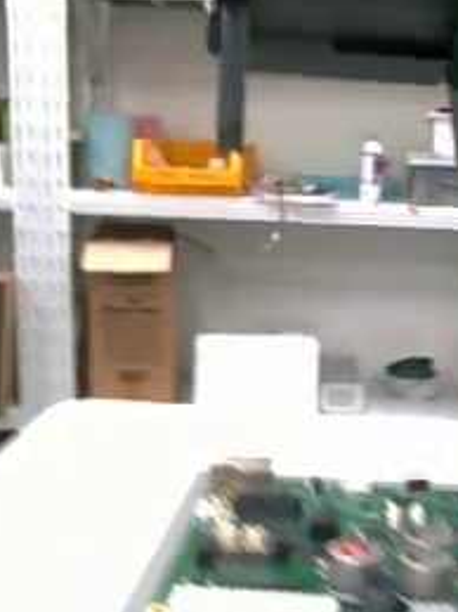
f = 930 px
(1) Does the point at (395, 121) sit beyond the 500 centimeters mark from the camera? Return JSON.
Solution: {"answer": false}
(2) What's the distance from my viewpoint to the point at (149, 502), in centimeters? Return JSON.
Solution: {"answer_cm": 78.9}
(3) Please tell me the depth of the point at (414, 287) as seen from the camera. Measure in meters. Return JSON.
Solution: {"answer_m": 2.899}
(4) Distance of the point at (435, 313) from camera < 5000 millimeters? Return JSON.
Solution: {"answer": true}
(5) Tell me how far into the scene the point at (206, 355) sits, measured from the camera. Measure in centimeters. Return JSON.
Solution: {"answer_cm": 272.7}
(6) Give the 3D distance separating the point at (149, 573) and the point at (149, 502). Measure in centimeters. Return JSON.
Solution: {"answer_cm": 46.6}
